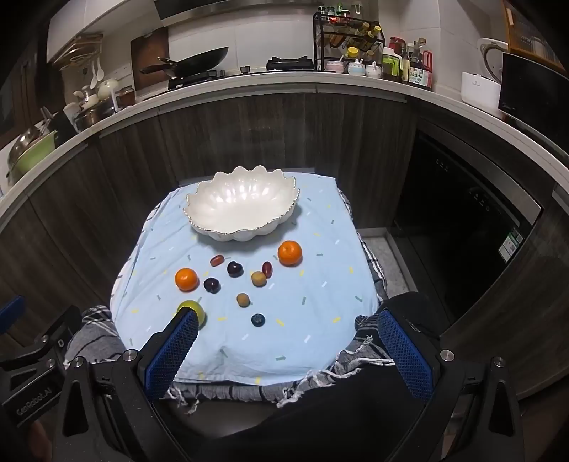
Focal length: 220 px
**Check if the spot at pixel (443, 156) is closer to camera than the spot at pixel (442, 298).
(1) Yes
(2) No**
(1)

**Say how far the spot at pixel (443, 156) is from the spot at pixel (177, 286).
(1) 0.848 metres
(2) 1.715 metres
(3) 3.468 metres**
(1)

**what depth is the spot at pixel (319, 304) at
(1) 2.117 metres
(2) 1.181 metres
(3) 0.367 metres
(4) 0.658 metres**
(3)

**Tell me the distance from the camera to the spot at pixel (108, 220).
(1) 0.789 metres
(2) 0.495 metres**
(1)

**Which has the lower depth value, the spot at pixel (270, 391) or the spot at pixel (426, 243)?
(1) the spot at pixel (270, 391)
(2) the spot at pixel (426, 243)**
(1)

